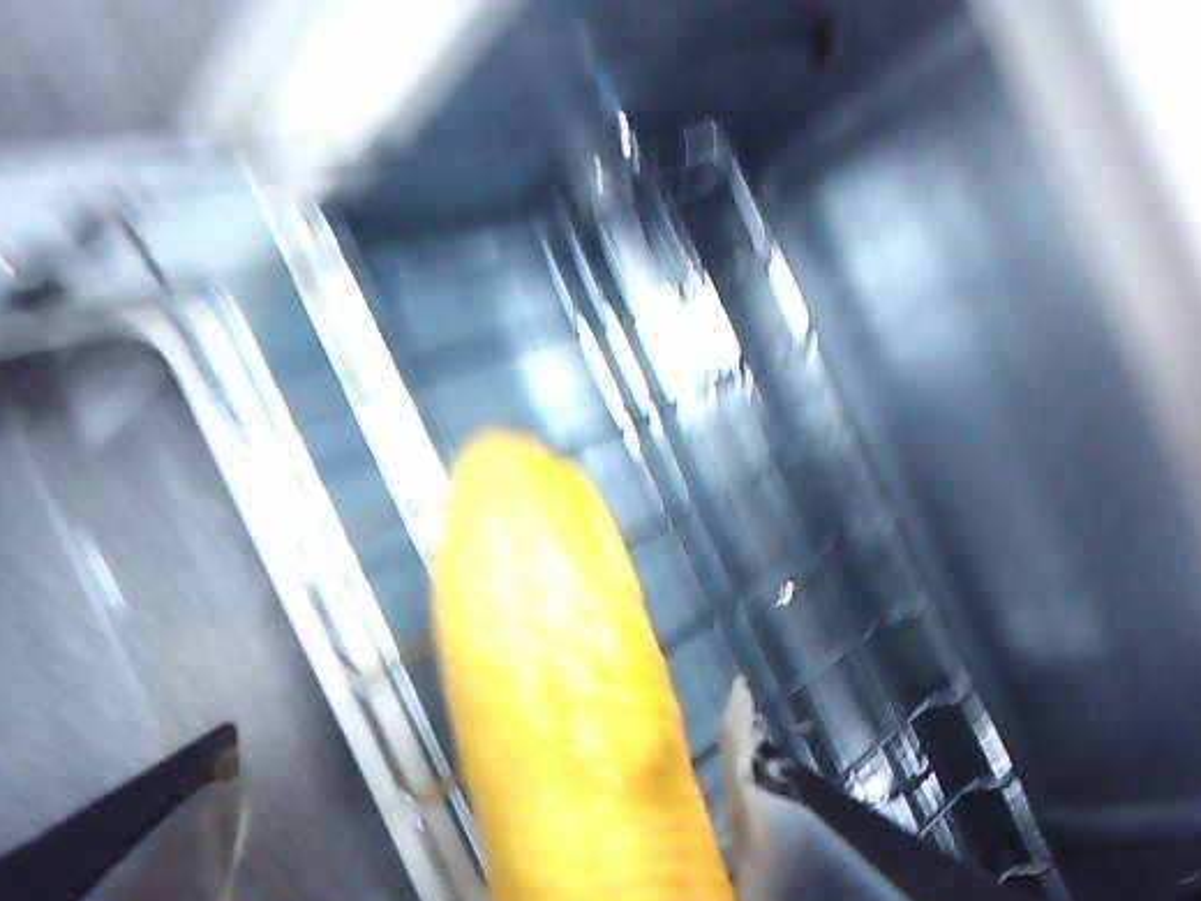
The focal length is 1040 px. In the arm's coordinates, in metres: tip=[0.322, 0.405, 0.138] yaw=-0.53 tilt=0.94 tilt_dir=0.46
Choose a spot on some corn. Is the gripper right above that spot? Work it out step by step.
Corn: pixel (578, 812)
Spot straight below the gripper: (491, 752)
Error right in the image ≈ 0.005 m
Error up in the image ≈ -0.008 m
Image right, in the arm's axes = (cos(yaw), sin(yaw)) = (cos(-0.53), sin(-0.53)) = (0.863, -0.506)
Image up, in the arm's axes = (-sin(yaw), cos(yaw)) = (0.506, 0.863)
Move = error right × image right + error up × image up = 0.005 × (0.863, -0.506) + (-0.008) × (0.506, 0.863) = (0.000, -0.009) m
Goal = tip + move = (0.322, 0.405) + (0.000, -0.009) = (0.322, 0.396) m
Length of the move = √(0.000² + (-0.009)²) = 0.009 m
Lined up (within 0.02 m)? 0.009 < 0.02, so yes
